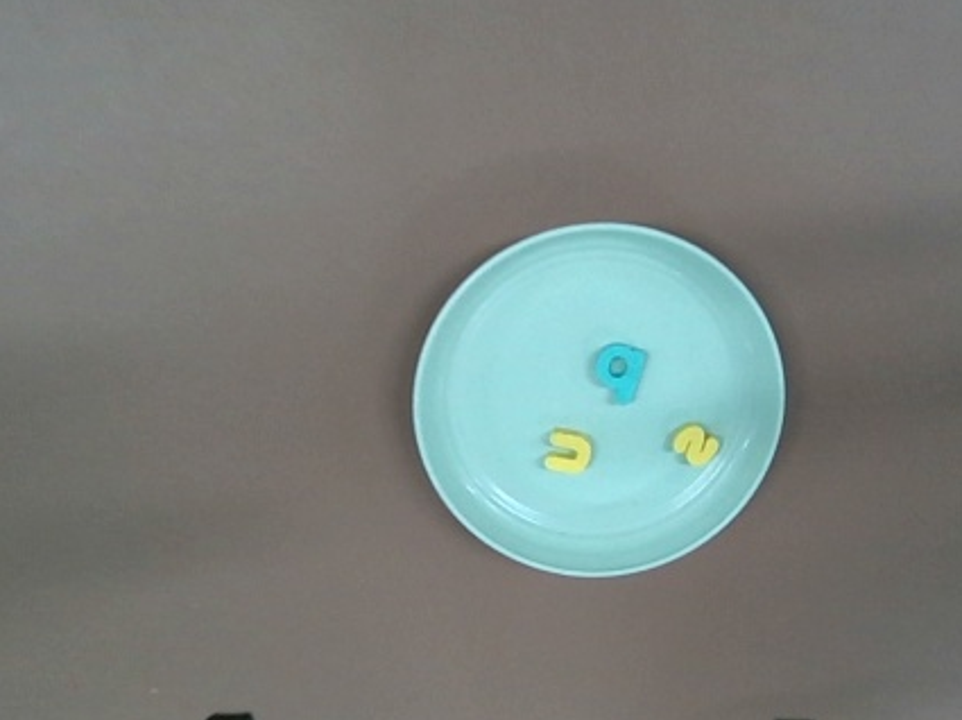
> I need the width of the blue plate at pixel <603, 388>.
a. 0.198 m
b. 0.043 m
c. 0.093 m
a. 0.198 m
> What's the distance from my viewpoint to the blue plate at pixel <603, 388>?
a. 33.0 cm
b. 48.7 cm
b. 48.7 cm
